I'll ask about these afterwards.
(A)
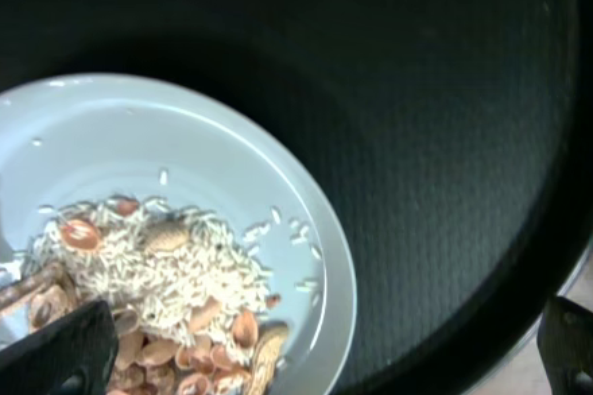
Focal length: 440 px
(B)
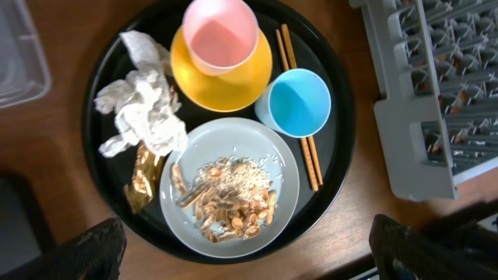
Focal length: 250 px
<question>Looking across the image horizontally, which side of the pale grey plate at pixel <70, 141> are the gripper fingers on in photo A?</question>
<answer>Right</answer>
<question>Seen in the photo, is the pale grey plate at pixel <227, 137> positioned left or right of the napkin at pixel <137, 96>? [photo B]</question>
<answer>Right</answer>
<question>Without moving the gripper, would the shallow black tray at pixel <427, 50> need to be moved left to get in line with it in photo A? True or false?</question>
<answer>True</answer>
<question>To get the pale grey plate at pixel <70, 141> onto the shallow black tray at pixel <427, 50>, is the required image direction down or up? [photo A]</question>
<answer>Up</answer>
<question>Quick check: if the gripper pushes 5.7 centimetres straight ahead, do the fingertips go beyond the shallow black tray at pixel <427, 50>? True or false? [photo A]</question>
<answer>False</answer>
